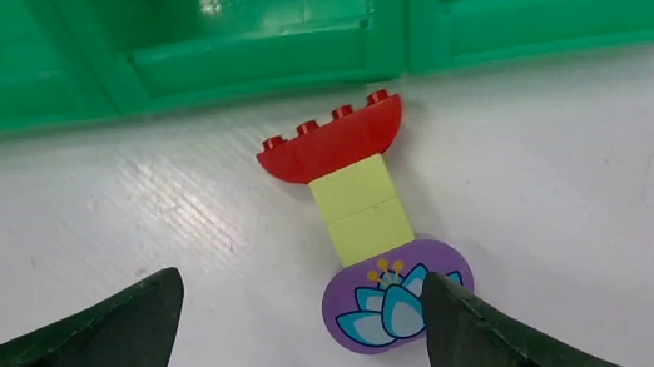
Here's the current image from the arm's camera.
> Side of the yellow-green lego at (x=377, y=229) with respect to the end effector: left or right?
right
